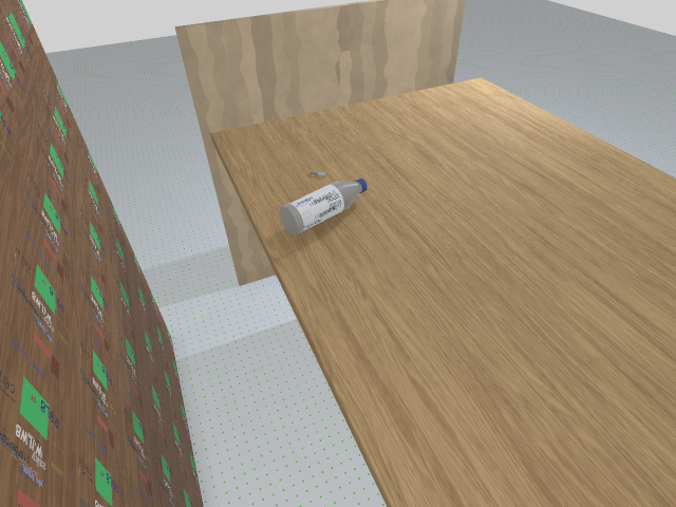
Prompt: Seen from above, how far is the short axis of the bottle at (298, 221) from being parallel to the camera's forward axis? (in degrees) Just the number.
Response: 40

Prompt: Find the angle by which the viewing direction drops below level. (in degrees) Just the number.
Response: 42

